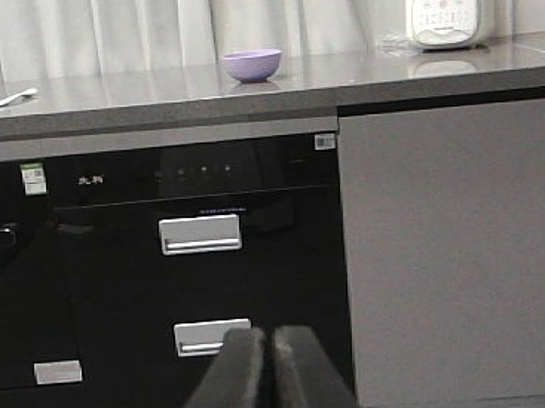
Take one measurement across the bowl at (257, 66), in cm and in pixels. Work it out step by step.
True size: about 11.4 cm
Edges: (223, 66), (278, 66)
Apparent size = 278 - 223 = 55 px
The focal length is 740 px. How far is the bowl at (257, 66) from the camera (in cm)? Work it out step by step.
Depth = focal length * true size / apparent size = 740 * 11.4 / 55 = 153.4 cm
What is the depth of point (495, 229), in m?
1.486
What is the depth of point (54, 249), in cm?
151.9
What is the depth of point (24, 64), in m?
2.039
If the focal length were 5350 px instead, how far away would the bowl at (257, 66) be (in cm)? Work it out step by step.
Depth = focal length * true size / apparent size = 5350 * 11.4 / 55 = 1108.9 cm
